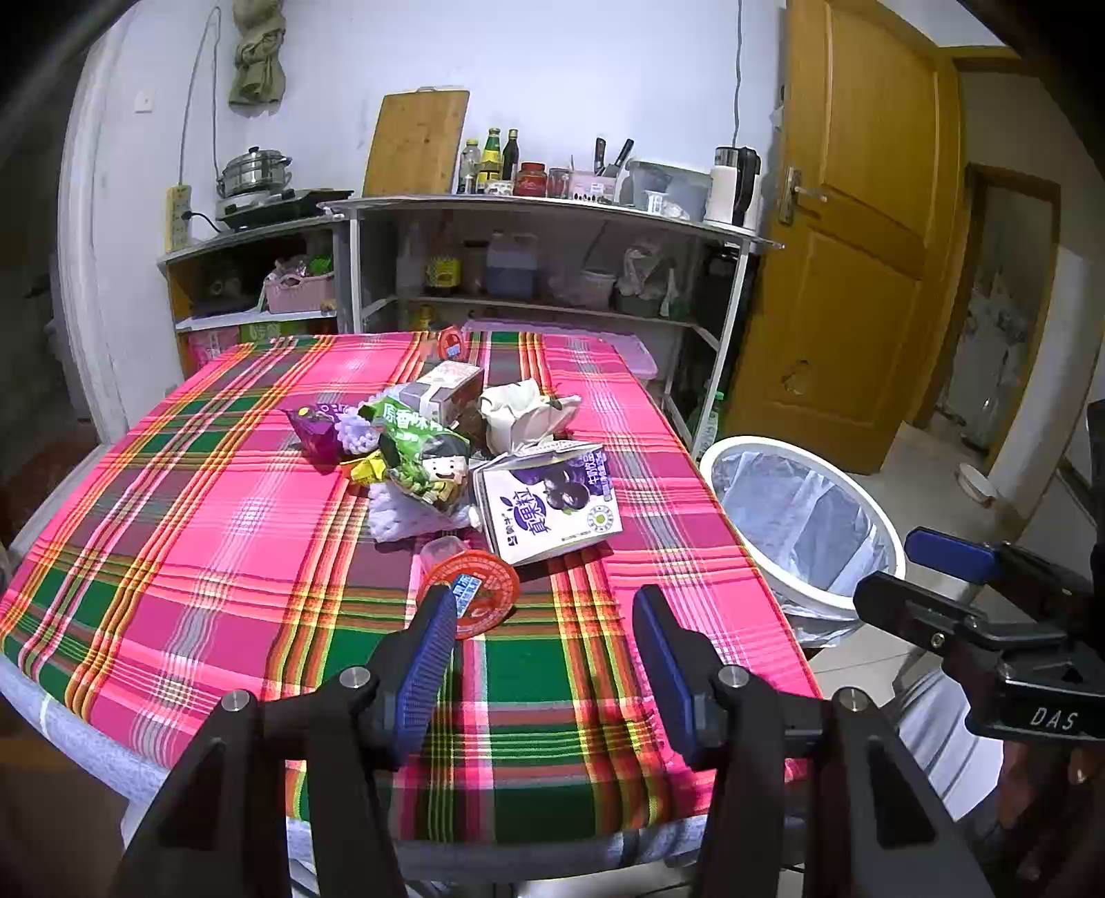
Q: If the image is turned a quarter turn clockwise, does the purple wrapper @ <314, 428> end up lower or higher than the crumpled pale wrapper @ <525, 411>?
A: higher
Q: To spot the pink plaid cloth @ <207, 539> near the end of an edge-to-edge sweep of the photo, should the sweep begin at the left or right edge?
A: right
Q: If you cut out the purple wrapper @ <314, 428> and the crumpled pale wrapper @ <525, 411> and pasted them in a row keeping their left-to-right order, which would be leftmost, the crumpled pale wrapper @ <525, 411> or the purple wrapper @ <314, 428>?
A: the purple wrapper
